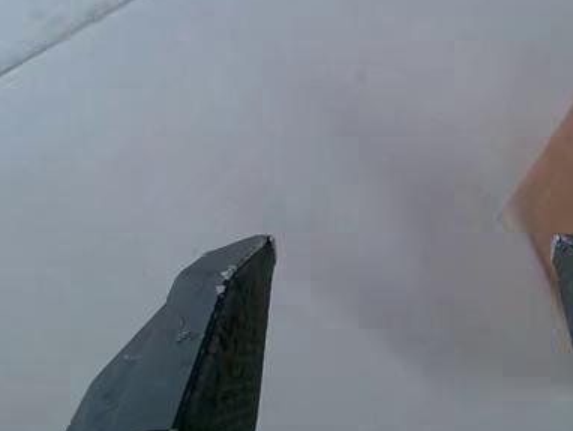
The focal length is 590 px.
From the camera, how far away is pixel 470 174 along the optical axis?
20.5 centimetres

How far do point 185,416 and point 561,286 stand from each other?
69 mm

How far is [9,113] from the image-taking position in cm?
20.1

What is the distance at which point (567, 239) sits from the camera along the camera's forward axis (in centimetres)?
9.4

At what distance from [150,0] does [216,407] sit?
19.3 centimetres

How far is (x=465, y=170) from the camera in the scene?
0.20 metres

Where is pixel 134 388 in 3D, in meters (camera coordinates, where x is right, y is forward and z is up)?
(-0.016, 0.064, -0.018)

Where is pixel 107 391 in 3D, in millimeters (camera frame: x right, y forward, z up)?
(-19, 65, -19)

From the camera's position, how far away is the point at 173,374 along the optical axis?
0.06 metres

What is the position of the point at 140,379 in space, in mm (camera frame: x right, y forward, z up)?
(-15, 65, -17)

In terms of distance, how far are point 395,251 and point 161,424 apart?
0.434ft

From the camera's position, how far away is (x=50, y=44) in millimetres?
218

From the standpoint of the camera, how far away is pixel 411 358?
0.15 metres

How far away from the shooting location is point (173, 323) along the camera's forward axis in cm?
7.1

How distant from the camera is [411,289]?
175mm
